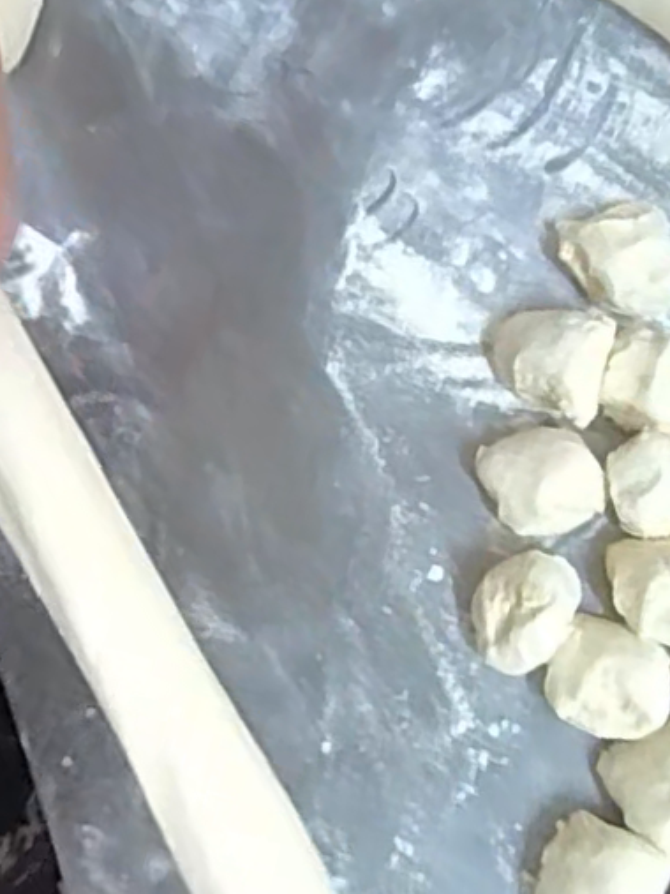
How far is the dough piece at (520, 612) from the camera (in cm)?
45.5
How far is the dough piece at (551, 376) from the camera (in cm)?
48.7
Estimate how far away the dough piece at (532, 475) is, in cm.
47.5
